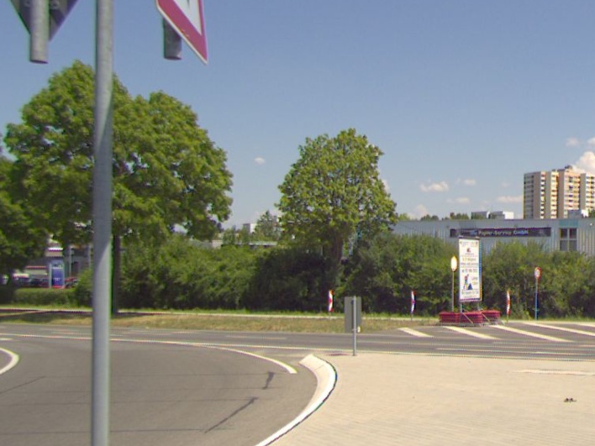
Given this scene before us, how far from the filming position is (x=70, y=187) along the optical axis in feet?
161

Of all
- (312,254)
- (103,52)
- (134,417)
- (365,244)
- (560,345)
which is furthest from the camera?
(312,254)

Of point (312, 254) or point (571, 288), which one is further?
point (312, 254)

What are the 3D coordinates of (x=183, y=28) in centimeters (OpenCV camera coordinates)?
(-39, -67, 322)

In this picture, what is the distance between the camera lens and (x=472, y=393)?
996 centimetres

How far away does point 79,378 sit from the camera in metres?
15.2

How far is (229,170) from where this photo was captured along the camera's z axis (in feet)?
175

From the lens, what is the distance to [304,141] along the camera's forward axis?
193ft

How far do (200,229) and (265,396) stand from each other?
40.8 m

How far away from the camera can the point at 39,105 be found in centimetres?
4833

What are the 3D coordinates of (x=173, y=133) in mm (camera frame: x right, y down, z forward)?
(-7022, -5053, 52773)

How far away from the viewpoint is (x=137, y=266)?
7076cm

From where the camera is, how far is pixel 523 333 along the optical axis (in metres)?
28.4

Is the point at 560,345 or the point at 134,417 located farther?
the point at 560,345

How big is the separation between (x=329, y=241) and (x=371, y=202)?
13.6 ft

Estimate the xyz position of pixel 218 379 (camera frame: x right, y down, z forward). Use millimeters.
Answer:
(-1267, 2536, 14538)

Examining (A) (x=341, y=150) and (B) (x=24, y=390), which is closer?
(B) (x=24, y=390)

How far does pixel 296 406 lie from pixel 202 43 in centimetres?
757

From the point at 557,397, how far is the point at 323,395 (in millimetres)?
2861

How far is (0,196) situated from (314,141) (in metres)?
19.8

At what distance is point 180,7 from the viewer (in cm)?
291

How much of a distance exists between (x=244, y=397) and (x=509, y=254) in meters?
41.1

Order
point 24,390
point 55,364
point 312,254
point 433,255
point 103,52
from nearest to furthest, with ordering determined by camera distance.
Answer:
1. point 103,52
2. point 24,390
3. point 55,364
4. point 433,255
5. point 312,254
